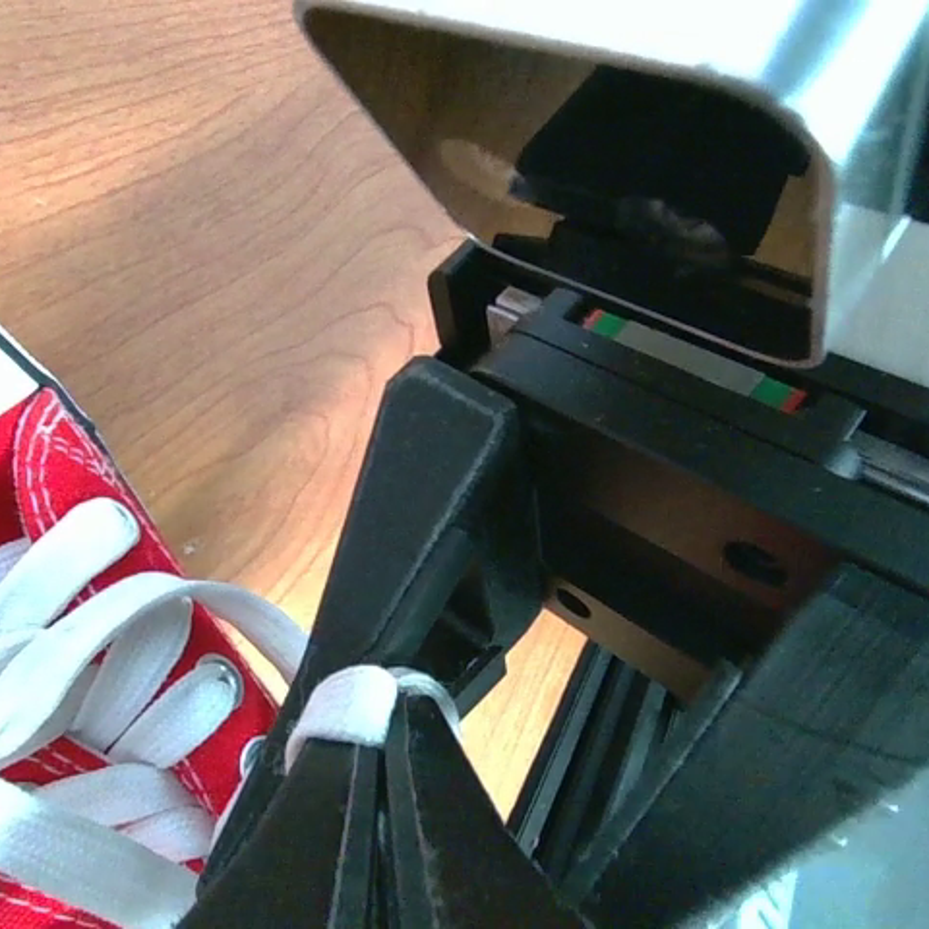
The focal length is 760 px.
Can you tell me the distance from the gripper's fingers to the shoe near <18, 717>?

~0.052 m

